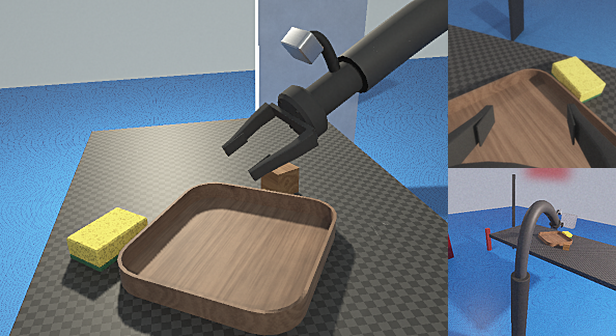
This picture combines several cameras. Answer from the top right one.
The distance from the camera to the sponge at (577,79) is 28.6 cm.
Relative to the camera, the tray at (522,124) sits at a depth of 25.4 cm.
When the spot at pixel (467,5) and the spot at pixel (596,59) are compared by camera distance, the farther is the spot at pixel (467,5).
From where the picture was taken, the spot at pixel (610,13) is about 240.9 cm away.
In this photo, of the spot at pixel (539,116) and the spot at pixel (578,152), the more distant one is the spot at pixel (539,116).
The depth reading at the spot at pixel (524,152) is 22.6 cm.
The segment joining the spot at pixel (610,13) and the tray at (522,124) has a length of 269.4 cm.
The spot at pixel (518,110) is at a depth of 27.3 cm.
